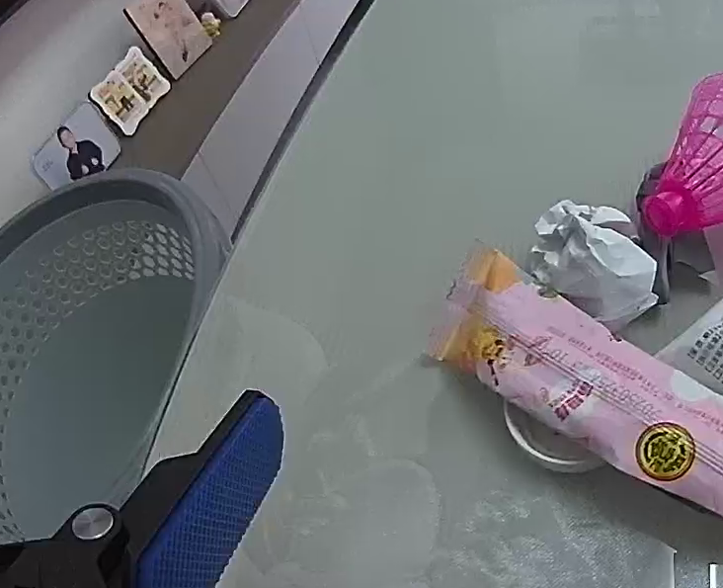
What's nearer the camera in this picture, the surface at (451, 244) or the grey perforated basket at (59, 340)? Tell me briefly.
I'd say the surface at (451, 244).

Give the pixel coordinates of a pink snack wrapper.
(602, 388)

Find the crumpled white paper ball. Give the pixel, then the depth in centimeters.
(594, 250), 17 cm

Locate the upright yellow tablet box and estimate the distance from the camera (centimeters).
I can't tell, because I don't see any upright yellow tablet box.

